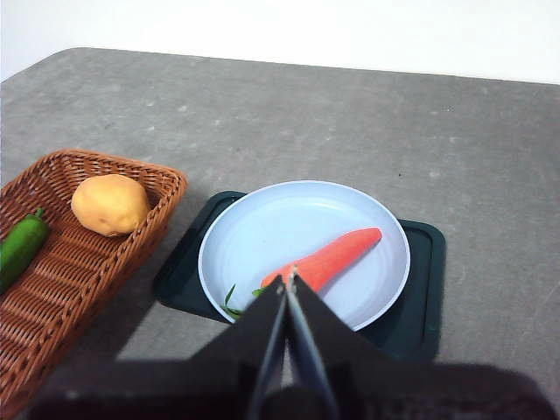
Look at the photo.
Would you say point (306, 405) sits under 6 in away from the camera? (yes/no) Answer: Yes
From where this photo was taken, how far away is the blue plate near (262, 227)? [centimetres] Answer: 42.0
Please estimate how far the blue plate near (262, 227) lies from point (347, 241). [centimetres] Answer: 9.8
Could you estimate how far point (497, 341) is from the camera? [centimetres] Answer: 32.5
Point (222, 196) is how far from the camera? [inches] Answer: 18.5
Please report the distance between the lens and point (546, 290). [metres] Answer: 0.356
